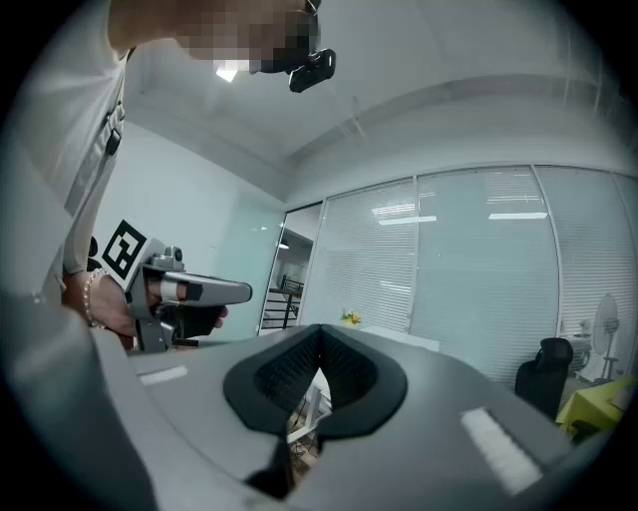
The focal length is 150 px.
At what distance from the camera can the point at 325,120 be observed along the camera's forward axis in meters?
1.745

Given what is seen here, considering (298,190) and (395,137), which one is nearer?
(395,137)

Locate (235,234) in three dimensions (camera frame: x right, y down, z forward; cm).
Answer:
(-121.8, -25.6, 200.7)

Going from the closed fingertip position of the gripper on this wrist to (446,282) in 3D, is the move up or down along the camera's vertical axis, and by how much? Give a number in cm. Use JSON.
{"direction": "down", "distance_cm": 15.8}

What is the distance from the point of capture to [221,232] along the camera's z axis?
186.6 cm

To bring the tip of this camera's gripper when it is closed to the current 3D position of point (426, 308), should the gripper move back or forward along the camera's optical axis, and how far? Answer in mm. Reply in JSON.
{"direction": "forward", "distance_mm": 766}

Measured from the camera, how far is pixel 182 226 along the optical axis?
4.937ft

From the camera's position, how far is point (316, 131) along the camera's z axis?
195.7 centimetres

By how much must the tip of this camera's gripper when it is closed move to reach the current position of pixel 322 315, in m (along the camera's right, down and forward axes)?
(0.033, 0.593, 1.341)

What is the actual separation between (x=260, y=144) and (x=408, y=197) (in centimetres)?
251.7

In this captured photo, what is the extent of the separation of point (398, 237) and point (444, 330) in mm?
781

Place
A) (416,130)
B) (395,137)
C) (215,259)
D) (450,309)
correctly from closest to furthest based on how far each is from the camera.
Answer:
(450,309), (416,130), (395,137), (215,259)

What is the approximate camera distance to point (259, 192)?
226.6 centimetres

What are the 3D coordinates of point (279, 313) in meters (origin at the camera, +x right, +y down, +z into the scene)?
(-0.823, 1.268, 2.888)

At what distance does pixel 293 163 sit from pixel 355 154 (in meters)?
1.430

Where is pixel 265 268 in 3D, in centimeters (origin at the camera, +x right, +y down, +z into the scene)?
(-87.4, 27.7, 233.5)

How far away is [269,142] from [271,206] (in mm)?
1187

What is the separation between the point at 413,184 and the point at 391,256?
0.713m

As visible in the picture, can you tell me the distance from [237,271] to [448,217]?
8.173ft

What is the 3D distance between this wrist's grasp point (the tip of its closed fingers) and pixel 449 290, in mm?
1131

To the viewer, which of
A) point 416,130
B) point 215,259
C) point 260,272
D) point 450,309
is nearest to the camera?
point 450,309

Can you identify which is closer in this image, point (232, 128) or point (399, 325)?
point (399, 325)

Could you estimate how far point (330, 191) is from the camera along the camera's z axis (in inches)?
74.79

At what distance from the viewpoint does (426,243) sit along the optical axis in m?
0.996

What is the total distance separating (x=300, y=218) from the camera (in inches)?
99.37

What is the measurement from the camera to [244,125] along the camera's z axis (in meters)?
1.904

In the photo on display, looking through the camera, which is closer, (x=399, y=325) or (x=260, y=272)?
(x=399, y=325)
